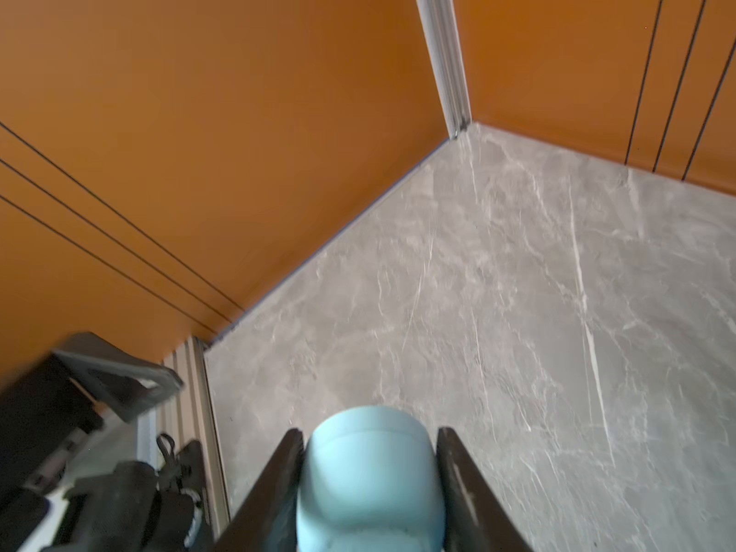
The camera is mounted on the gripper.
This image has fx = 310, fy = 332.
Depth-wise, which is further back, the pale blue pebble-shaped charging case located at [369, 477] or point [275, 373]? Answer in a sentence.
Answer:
Of the pair the pale blue pebble-shaped charging case located at [369, 477] and point [275, 373], the one farther out is point [275, 373].
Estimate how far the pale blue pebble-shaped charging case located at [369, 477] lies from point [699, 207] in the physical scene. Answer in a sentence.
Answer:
Taking depth into account, point [699, 207] and the pale blue pebble-shaped charging case located at [369, 477] are 51.8 centimetres apart.
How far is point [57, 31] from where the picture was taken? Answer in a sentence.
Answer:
In this image, the depth of point [57, 31] is roughly 35.6 centimetres.
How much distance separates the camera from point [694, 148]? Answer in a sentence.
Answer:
Looking through the camera, point [694, 148] is about 38.2 centimetres away.
